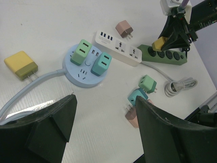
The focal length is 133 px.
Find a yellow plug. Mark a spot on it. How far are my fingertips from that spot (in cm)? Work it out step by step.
Where the fingertips would meet: pixel (105, 97), depth ≈ 15.0 cm
Yellow plug: pixel (21, 64), depth ≈ 25.0 cm
Ahead = object depth - fingertip depth = 25.0 - 15.0 = 10.0 cm
Right of the fingertips ≈ -16.5 cm
Down from the fingertips ≈ -5.1 cm
Distance = √(ahead² + right² + down²) = √(10.0² + (-16.5)² + (-5.1)²) = 20.0 cm
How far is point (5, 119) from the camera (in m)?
0.219
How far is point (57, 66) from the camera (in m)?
0.310
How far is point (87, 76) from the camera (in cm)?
31.0
